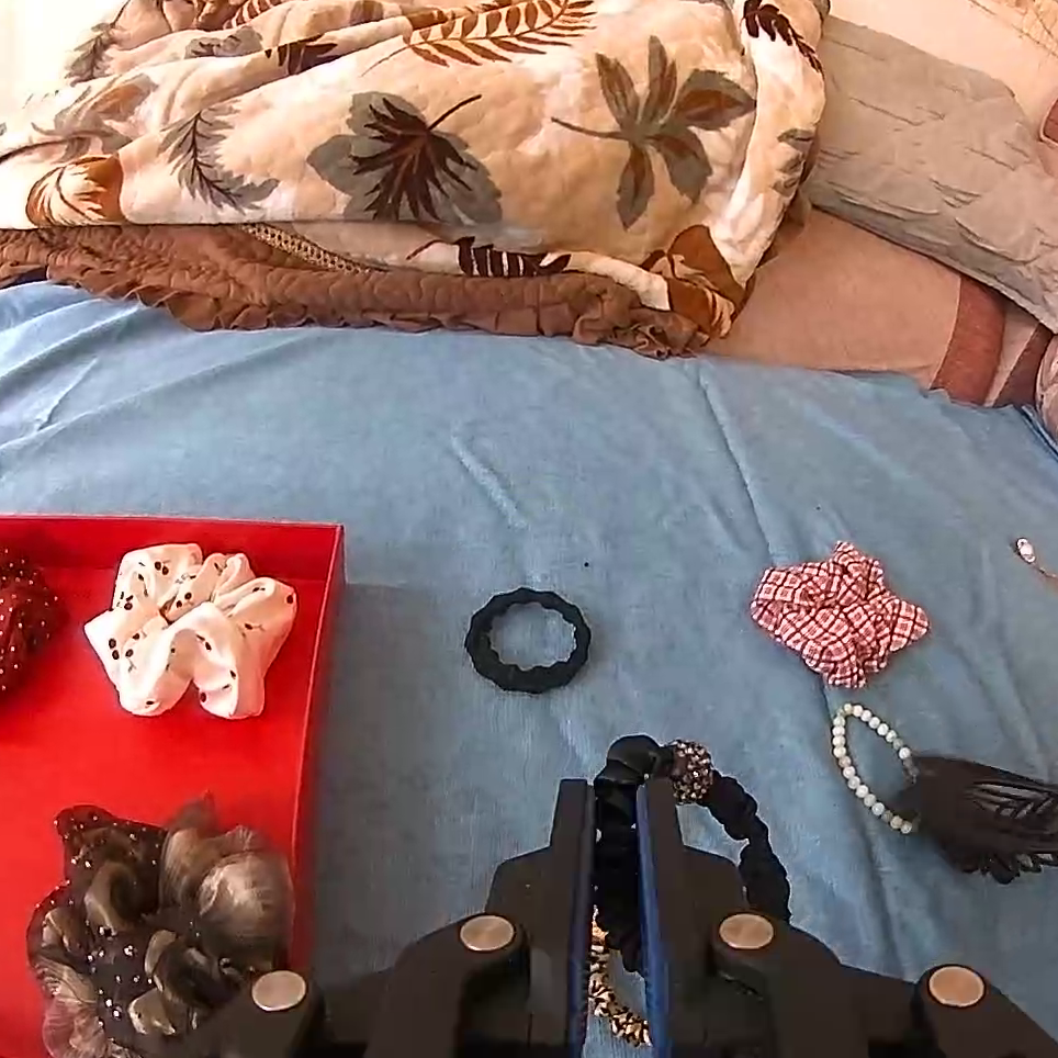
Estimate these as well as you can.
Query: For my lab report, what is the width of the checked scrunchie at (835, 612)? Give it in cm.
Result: The checked scrunchie at (835, 612) is approximately 7.3 centimetres in width.
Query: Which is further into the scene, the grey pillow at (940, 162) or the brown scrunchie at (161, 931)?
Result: Comparing the brown scrunchie at (161, 931) and the grey pillow at (940, 162), the more distant object is the grey pillow.
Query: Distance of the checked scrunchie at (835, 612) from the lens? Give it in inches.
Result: The camera is separated from the checked scrunchie at (835, 612) by 12.9 inches.
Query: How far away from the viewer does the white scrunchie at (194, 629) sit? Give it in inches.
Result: Relative to the camera, the white scrunchie at (194, 629) sits at a depth of 8.2 inches.
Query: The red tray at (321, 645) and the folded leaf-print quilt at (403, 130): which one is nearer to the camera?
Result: When the red tray at (321, 645) and the folded leaf-print quilt at (403, 130) are compared by distance to the camera, the closer is the red tray.
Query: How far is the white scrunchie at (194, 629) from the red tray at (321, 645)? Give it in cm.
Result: The distance from the white scrunchie at (194, 629) to the red tray at (321, 645) is 5.0 centimetres.
